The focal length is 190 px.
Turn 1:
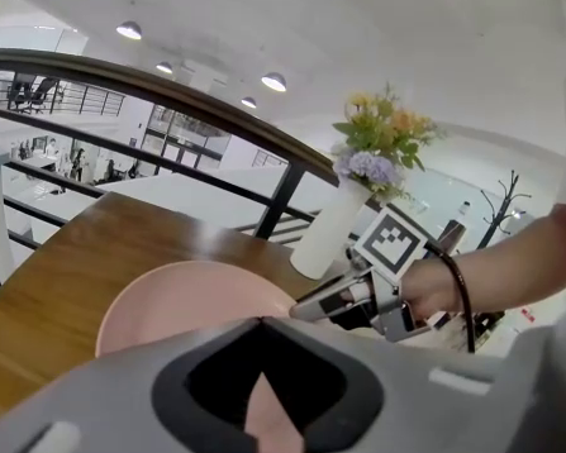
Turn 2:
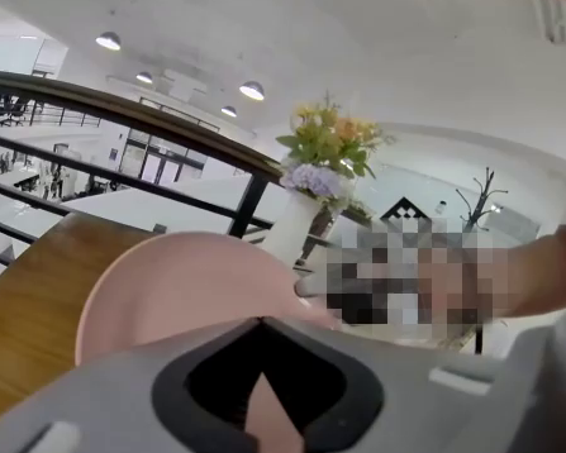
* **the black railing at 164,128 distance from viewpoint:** 17.1 inches.
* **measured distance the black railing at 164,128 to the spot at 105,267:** 16.0 inches.
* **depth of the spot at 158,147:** 226.9 inches.
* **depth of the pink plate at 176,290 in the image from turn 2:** 5.7 inches.
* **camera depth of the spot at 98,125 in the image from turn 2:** 156.2 inches.
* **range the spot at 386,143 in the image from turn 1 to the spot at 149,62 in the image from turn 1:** 284.1 inches.
